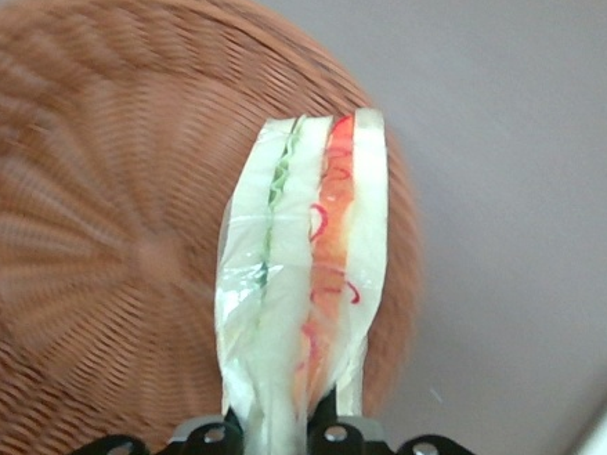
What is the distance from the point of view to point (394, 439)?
349mm

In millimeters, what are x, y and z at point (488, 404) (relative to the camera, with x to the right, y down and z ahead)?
(120, 115, 342)

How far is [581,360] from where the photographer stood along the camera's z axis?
0.335 metres

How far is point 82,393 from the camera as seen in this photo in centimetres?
33.9

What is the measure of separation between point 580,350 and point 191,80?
29.2cm

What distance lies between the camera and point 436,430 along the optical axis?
346 millimetres

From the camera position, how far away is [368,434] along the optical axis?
0.126m

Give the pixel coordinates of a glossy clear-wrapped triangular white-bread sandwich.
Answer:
[302,282]

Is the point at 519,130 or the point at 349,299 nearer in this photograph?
the point at 349,299

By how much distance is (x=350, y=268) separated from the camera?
15.9 centimetres

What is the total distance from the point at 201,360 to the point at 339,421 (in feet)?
0.730

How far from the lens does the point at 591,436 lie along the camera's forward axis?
1.112ft

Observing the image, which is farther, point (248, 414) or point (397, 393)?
point (397, 393)

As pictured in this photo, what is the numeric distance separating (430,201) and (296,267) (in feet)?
0.618

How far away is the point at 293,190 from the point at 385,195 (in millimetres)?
30

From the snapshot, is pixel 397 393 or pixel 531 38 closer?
pixel 531 38

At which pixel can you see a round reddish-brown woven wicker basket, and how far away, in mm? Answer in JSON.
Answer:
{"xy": [67, 228], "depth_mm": 328}

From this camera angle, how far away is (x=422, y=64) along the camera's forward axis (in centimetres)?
31.4

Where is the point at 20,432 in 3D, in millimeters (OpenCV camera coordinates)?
(-162, 117, 316)
